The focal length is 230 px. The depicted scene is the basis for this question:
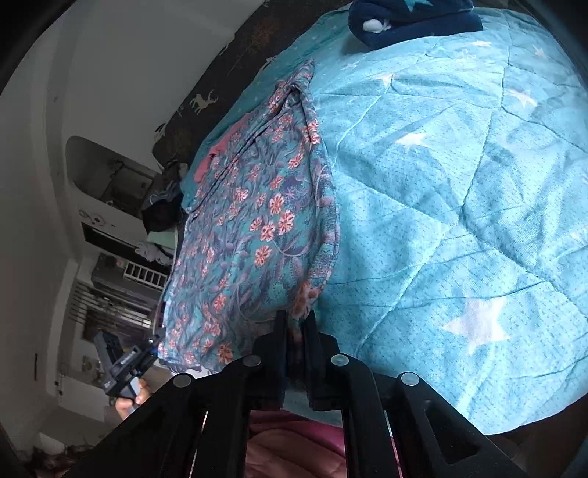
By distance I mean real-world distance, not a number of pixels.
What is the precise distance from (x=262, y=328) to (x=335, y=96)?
0.232m

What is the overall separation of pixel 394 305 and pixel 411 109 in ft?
0.421

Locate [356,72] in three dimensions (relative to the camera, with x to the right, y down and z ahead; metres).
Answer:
(0.074, -0.225, 0.198)

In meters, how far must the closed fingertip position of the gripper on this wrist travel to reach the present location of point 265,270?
0.047

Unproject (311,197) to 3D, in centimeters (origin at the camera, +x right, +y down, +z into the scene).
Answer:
(1.1, -4.3, 15.6)

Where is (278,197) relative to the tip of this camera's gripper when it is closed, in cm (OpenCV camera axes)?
(-1.6, -8.9, 5.8)

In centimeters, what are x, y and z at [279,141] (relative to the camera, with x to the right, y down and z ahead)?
(-1.9, -13.5, 23.5)

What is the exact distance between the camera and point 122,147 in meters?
1.506

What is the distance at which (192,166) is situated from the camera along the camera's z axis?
125.7 cm

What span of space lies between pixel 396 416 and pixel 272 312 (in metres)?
0.097

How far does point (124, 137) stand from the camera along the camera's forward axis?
55.35 inches

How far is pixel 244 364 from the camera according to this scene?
3.06 inches

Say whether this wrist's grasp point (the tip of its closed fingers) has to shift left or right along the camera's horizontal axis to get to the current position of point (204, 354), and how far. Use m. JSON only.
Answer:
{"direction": "left", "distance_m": 0.087}

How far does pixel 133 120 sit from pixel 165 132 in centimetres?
44.4

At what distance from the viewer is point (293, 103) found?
0.254m

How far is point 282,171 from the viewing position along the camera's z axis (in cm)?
20.3

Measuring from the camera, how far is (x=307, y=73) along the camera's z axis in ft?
0.921

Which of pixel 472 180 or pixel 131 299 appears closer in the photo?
pixel 472 180

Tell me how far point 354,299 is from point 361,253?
0.97 inches

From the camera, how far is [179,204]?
51.38 inches

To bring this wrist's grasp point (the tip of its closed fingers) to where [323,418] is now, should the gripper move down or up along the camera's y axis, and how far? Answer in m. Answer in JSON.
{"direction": "down", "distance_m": 0.056}

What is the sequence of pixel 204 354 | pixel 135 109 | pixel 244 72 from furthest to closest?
pixel 135 109, pixel 244 72, pixel 204 354

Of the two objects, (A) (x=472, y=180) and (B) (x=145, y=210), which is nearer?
(A) (x=472, y=180)

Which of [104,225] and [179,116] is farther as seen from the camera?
[104,225]

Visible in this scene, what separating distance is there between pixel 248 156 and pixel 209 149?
1.039m

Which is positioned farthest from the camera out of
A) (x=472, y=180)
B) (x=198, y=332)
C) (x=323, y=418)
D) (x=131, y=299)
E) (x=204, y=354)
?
(x=131, y=299)

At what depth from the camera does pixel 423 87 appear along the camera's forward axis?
113 millimetres
